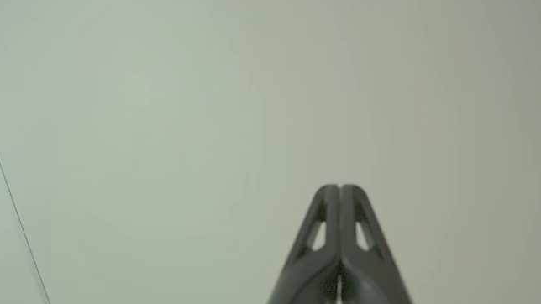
So how far away from us is pixel (242, 36) in this picture?
Answer:
about 71.8 cm
Where along the depth axis is pixel (206, 159), counting from the camera?
Answer:
about 82.3 cm
How far apart, point to point, are pixel (212, 262) and pixel (206, 159)?
Answer:
about 24.7 cm
